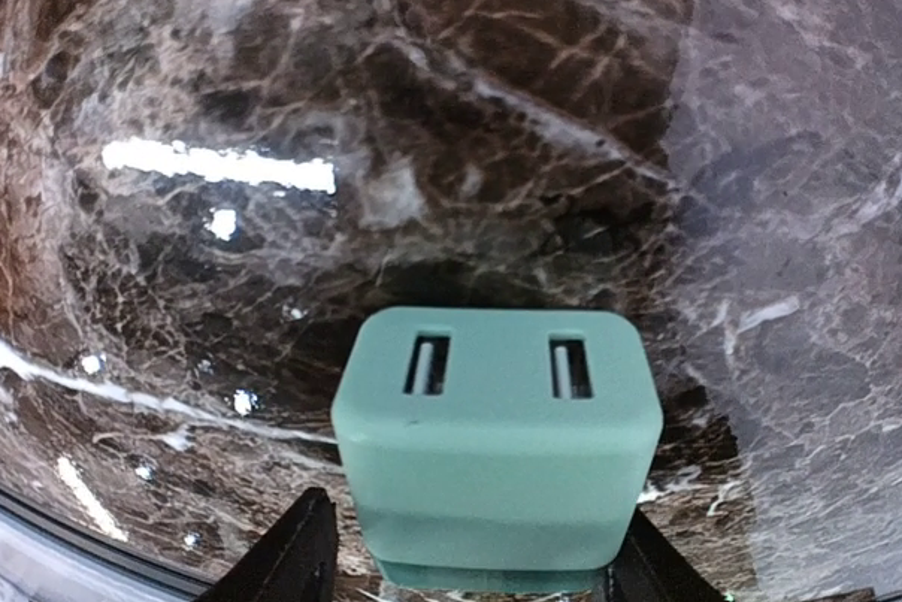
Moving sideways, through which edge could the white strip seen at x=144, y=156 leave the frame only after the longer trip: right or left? Right.
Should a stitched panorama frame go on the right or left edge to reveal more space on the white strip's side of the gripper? Left.
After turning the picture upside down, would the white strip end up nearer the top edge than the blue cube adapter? No.
